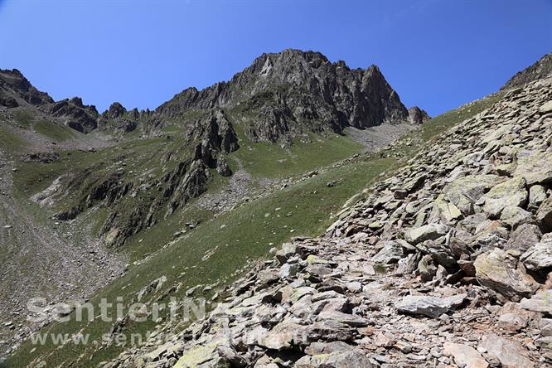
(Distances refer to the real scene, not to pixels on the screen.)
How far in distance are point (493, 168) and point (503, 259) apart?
9.90 meters

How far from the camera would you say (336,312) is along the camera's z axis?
1137cm

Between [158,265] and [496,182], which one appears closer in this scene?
[496,182]

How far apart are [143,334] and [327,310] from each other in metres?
21.6

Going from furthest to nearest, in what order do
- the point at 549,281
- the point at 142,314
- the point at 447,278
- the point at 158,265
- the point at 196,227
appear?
the point at 196,227 → the point at 158,265 → the point at 142,314 → the point at 447,278 → the point at 549,281

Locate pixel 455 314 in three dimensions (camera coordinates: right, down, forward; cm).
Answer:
(629, 458, 1041)

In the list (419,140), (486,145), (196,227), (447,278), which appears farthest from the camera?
(196,227)

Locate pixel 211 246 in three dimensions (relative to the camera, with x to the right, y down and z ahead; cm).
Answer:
(-878, 856, 4062)

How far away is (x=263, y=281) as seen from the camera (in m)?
18.9

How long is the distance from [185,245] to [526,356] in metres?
47.1

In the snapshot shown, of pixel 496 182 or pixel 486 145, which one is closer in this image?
pixel 496 182

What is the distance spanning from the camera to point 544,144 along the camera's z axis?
17.0m

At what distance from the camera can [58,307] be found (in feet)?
171

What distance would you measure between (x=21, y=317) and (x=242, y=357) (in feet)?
202

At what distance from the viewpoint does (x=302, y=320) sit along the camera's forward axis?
37.4 feet

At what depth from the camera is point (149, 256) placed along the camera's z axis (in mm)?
66062

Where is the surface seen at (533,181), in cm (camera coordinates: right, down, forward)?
(1201, -10, 1387)

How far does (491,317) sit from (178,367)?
41.6 ft

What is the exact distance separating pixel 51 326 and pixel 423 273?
51.6 meters

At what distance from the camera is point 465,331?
31.5 feet

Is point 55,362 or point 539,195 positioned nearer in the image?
point 539,195

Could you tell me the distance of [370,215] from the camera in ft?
77.4

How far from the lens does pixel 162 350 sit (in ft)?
59.5
